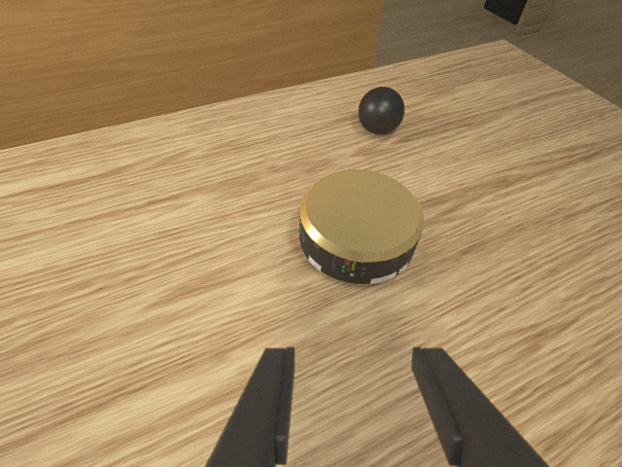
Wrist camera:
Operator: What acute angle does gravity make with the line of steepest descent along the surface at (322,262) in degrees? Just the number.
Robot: 0
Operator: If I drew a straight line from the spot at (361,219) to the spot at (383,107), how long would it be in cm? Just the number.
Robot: 13.6
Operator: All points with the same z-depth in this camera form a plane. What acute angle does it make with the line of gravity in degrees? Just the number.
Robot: 50
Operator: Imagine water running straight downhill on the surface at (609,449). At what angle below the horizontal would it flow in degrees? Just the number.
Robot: 0
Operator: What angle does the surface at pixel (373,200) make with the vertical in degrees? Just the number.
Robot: 90
